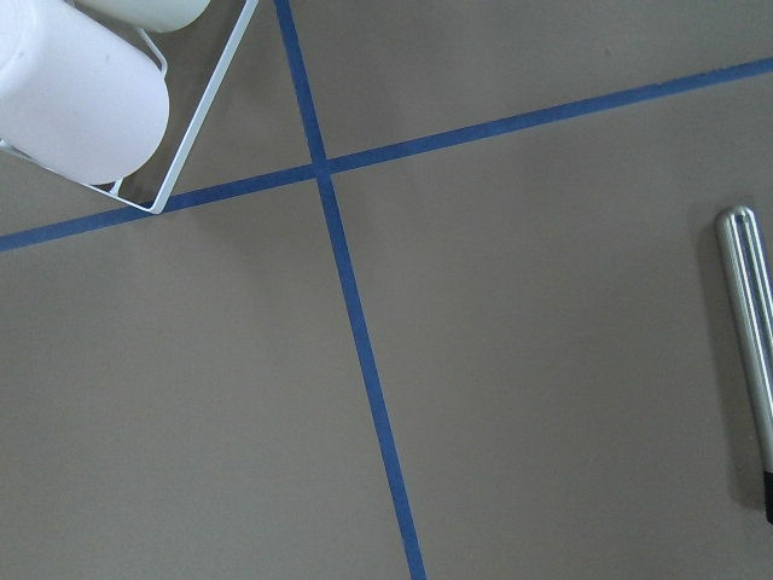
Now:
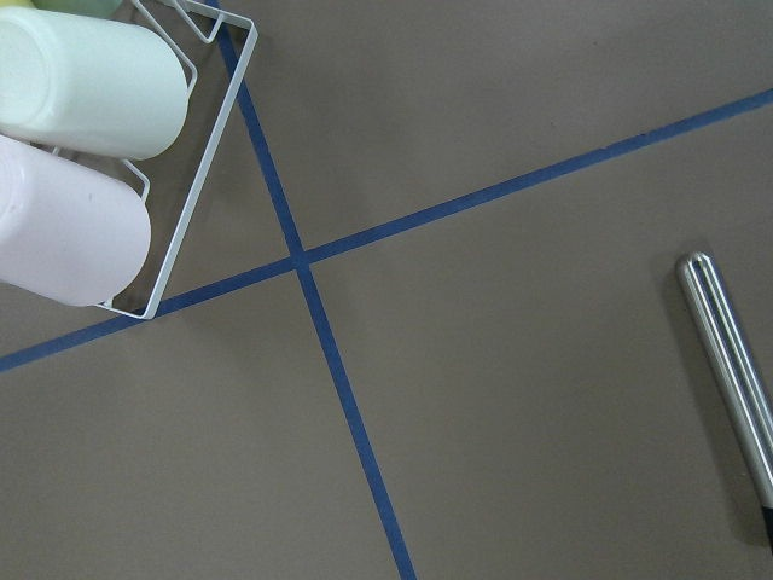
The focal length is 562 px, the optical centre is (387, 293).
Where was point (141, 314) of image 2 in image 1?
[149, 207]
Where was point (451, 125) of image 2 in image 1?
[499, 38]
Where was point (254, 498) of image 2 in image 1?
[252, 409]
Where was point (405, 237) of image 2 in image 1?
[435, 156]
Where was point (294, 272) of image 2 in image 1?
[314, 181]
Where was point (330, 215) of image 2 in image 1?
[358, 123]
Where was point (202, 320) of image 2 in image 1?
[212, 221]
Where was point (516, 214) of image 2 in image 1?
[556, 144]
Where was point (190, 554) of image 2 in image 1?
[182, 457]
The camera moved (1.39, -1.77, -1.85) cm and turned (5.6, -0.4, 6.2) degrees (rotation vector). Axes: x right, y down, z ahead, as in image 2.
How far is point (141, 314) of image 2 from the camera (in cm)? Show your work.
Same point in image 1: (149, 207)
Lens distortion: small
Without the rotation = (149, 207) rotated by (-5.6, 0.4, -6.2) degrees = (151, 288)
Shift in y = 288 - 314 = -26 px
Pixels from centre = 288 - 293 = -5 px
Depth = (focal length * move down - pixels from centre * move ahead) / shift = (562 * (-1.77) - (-5) * (-1.85)) / (-26) = (-994.74 - 9.25) / (-26) = -1003.99 / (-26) = 38.6 cm
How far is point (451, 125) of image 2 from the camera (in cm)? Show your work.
Same point in image 1: (499, 38)
Lens distortion: small
Without the rotation = (499, 38) rotated by (-5.6, 0.4, -6.2) degrees = (474, 91)
Shift in y = 91 - 125 = -34 px
Pixels from centre = 91 - 293 = -202 px
Depth = (focal length * move down - pixels from centre * move ahead) / shift = (562 * (-1.77) - (-202) * (-1.85)) / (-34) = (-994.74 - 373.7) / (-34) = -1368.44 / (-34) = 40.2 cm
